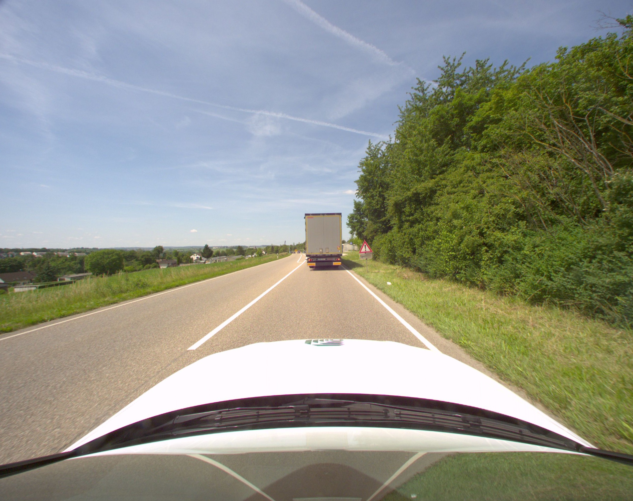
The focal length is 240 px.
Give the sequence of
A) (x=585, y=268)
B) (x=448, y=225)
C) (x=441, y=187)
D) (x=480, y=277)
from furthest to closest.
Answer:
(x=441, y=187) → (x=448, y=225) → (x=480, y=277) → (x=585, y=268)

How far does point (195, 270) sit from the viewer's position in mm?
17884

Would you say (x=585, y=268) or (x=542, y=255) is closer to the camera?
(x=585, y=268)

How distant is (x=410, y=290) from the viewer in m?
7.67

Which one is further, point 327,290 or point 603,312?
point 327,290

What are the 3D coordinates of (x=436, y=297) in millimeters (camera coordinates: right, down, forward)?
(3154, 1308, 6476)

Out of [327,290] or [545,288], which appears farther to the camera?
[327,290]

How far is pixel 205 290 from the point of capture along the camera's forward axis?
9757mm

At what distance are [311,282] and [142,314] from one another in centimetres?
610

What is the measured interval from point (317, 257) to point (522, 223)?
14305 millimetres

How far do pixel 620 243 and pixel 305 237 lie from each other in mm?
13479

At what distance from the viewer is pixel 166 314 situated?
6093 millimetres

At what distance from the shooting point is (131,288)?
1153 cm

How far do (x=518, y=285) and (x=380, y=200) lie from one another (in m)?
18.9

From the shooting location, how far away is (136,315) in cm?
621

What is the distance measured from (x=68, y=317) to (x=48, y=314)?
0.42 metres

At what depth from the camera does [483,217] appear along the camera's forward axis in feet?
24.3

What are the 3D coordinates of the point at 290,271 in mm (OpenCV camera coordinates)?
(-2126, 1520, 16296)

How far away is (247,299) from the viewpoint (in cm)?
738

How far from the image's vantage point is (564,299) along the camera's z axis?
493 centimetres

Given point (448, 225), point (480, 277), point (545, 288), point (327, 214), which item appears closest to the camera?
point (545, 288)

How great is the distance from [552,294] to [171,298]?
35.8 feet

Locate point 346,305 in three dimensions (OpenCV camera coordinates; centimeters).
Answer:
(67, 145, 620)
